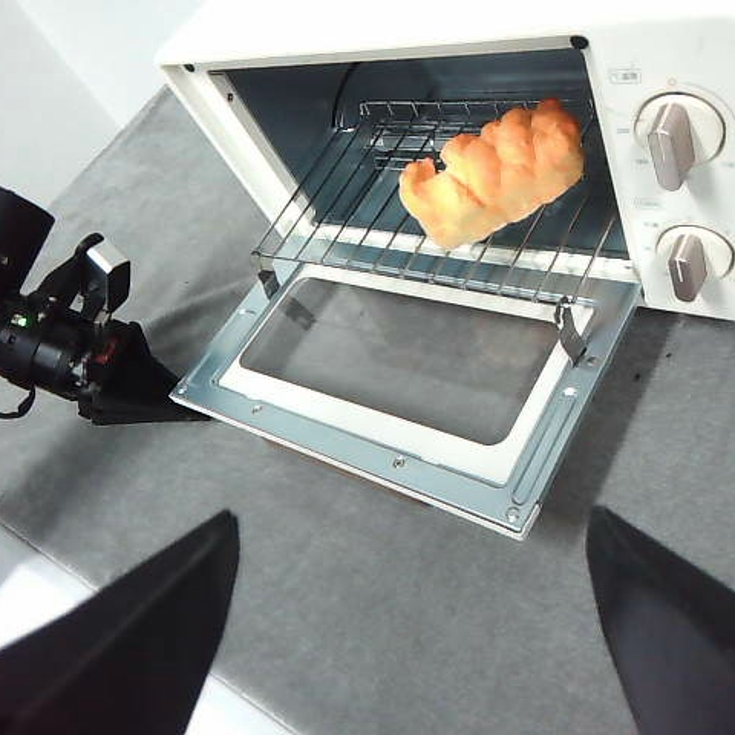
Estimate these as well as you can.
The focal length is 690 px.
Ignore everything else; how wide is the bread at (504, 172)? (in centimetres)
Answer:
Just about 5.3 centimetres.
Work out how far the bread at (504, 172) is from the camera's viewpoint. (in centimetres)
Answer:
It's roughly 38.3 centimetres from the lens.
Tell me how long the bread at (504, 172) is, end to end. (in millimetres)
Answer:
I'd guess 102 millimetres.
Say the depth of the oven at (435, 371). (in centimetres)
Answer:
Estimated at 47.3 centimetres.
